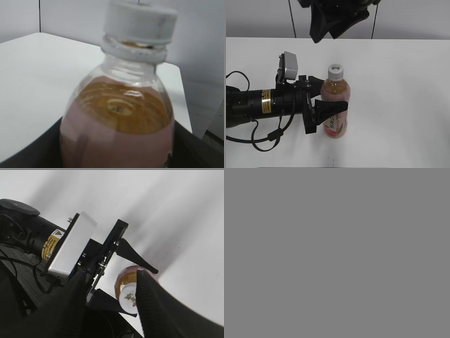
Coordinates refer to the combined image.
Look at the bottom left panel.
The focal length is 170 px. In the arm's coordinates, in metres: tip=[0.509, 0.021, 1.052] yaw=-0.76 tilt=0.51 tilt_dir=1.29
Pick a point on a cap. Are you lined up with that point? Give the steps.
Cap: at (129, 298)
Going straight down, the gripper lands at: (130, 268)
Gap right in the picture: about 0.005 m
Gap up in the picture: about -0.026 m
Picture right, in the arm's axes = (cos(yaw), sin(yaw)) = (cos(-0.76), sin(-0.76)) = (0.725, -0.689)
Picture up, in the arm's axes = (-sin(yaw), cos(yaw)) = (0.689, 0.725)
Move = gap right * picture right + gap up * picture up = 0.005 * (0.725, -0.689) + (-0.026) * (0.689, 0.725) = (-0.014, -0.022) m
Goal = tip + move = (0.509, 0.021) + (-0.014, -0.022) = (0.495, -0.001) m
Distance to move = sqrt((-0.014)^2 + (-0.022)^2) = 0.026 m
Lined up (within 0.02 m)? 0.026 >= 0.02, so no
